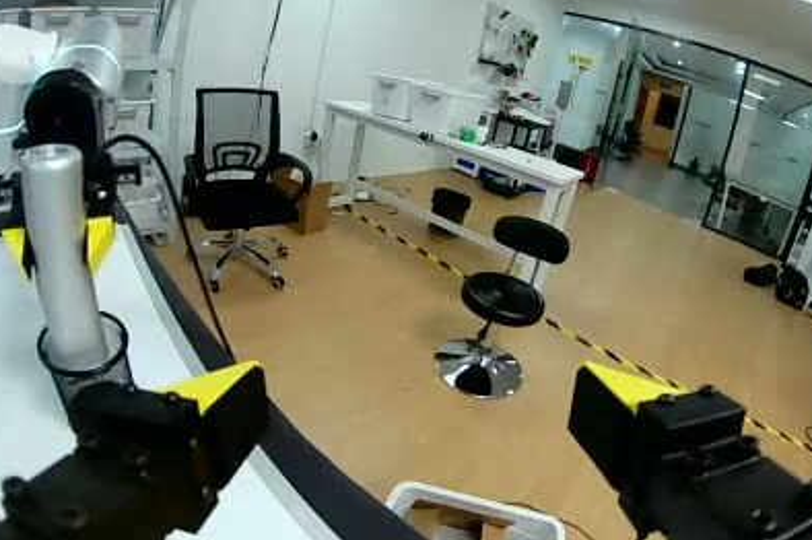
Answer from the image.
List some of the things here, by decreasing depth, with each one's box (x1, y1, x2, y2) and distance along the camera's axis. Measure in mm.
1. black trash can: [429, 188, 472, 237], 2811 mm
2. white plastic bin: [371, 74, 412, 122], 2372 mm
3. white plastic bin: [410, 80, 486, 134], 2222 mm
4. white table: [317, 101, 583, 289], 1831 mm
5. black office chair: [185, 89, 313, 291], 1804 mm
6. black office chair: [435, 216, 571, 400], 1667 mm
7. white plastic bin: [99, 8, 157, 58], 1537 mm

